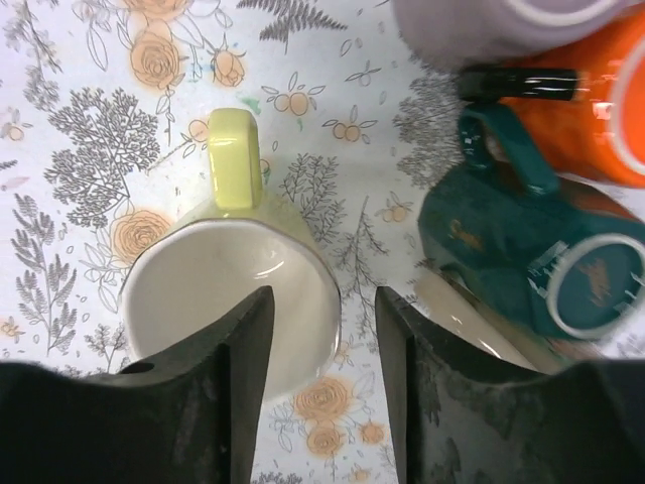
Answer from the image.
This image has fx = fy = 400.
Input: Suppose both were swapped for identical balls at the same spots. Which ball would appear larger, the handle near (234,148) or the cream mug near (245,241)?
1. the cream mug 2. the handle
Output: 2.
Input: If this image is rotated 90 degrees counterclockwise, would the cream mug end up below or above the gripper?
1. below 2. above
Output: 1.
